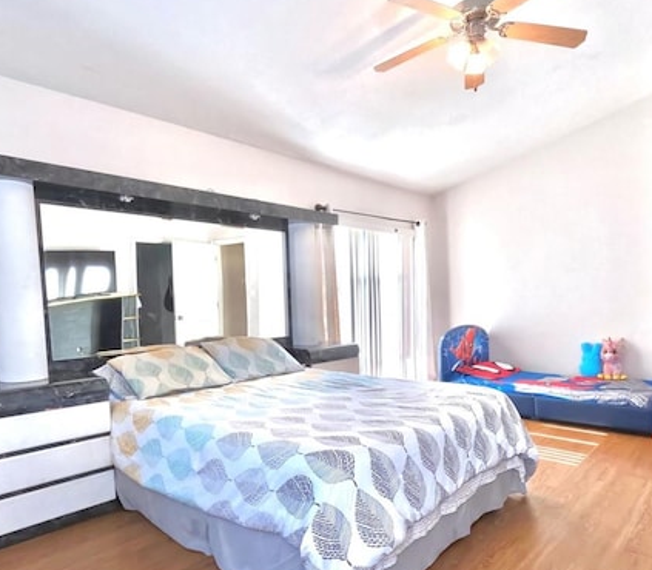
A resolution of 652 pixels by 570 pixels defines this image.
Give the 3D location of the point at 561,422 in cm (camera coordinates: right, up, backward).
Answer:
(208, -122, -410)

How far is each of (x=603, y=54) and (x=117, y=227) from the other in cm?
359

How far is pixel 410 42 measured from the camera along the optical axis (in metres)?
3.11

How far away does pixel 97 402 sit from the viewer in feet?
9.06

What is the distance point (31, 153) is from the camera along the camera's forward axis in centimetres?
305

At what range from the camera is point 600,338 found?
4.70 metres

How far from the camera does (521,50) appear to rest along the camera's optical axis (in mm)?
3312

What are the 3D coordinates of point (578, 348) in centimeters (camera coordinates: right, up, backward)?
(261, -66, -485)

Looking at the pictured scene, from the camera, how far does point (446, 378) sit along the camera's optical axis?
15.9 ft

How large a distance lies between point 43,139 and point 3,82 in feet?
1.03

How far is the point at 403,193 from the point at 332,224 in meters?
1.54

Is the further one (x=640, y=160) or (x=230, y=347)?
(x=640, y=160)

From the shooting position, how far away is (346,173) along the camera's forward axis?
195 inches

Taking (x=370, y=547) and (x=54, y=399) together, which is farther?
(x=54, y=399)

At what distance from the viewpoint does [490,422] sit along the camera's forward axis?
95.5 inches

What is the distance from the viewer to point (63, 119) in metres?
3.19

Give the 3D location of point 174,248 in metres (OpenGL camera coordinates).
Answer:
(-1.06, 0.24, -3.69)

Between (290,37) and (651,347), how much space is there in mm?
4071

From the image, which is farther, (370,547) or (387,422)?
(387,422)

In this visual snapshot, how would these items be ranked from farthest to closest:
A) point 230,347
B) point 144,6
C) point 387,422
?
point 230,347, point 144,6, point 387,422

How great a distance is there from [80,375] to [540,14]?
357 cm

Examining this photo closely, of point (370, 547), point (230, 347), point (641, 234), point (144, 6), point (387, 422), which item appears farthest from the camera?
point (641, 234)

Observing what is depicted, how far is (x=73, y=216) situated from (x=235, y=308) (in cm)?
124
